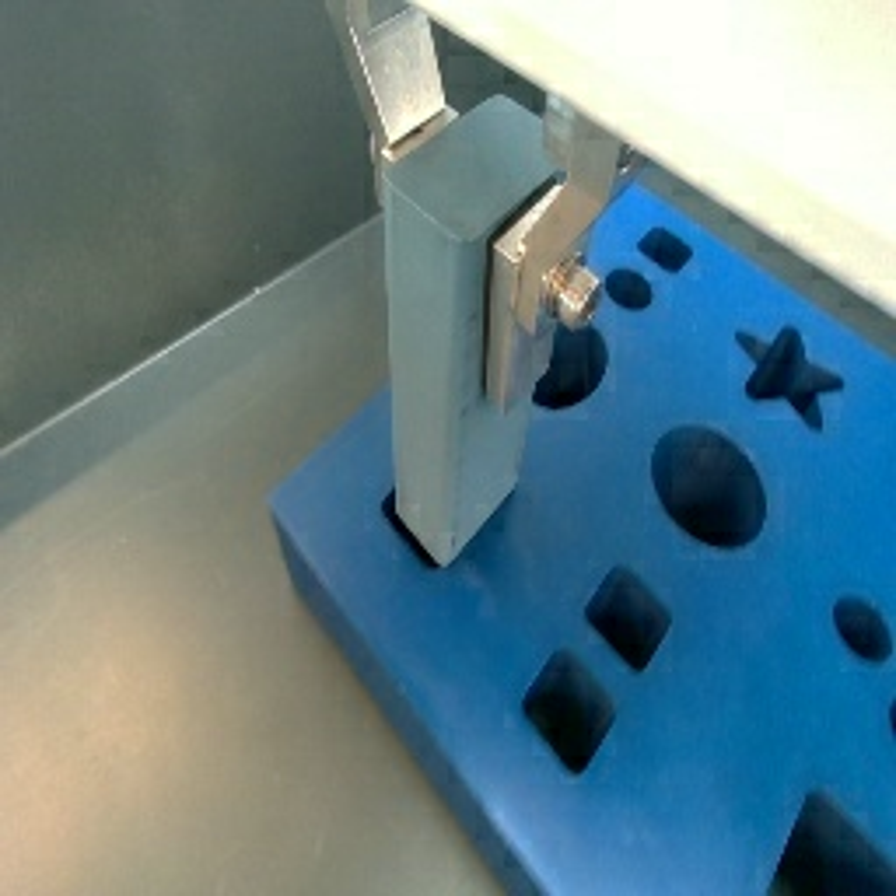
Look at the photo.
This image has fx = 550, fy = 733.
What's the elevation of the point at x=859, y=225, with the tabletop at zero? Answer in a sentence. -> Measured up from the tabletop, the point at x=859, y=225 is at 17.8 centimetres.
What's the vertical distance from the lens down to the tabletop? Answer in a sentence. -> The camera is 21.3 centimetres above the tabletop.
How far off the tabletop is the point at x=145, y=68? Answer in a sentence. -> Relative to the tabletop, the height of the point at x=145, y=68 is 9.1 centimetres.
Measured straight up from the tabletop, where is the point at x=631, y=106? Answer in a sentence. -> Relative to the tabletop, the height of the point at x=631, y=106 is 17.7 centimetres.
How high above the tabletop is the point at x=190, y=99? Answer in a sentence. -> Measured up from the tabletop, the point at x=190, y=99 is at 7.7 centimetres.
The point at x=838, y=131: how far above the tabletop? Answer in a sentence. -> Relative to the tabletop, the height of the point at x=838, y=131 is 18.2 centimetres.
